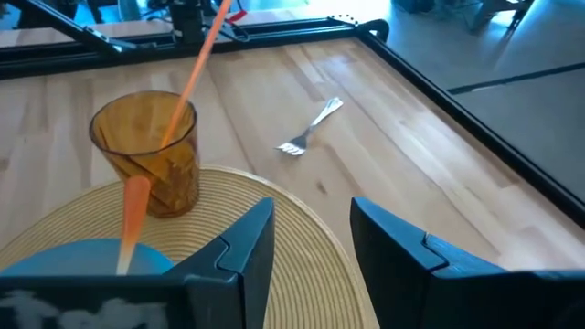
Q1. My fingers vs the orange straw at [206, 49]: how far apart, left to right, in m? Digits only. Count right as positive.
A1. -0.087

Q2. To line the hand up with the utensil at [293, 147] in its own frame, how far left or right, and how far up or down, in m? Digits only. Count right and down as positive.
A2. [-0.006, 0.071]

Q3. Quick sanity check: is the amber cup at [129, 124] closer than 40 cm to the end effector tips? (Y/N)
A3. Y

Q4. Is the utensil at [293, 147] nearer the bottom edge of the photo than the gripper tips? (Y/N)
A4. N

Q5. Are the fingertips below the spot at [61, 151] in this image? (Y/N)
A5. Y

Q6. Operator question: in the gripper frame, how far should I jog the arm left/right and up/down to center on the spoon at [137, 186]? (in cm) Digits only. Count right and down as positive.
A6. [-12.4, 3.9]

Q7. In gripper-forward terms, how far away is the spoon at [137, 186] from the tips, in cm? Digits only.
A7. 10.5

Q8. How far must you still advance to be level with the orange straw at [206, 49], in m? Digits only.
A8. 0.195

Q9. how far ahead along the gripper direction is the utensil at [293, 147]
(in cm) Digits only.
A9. 30.1

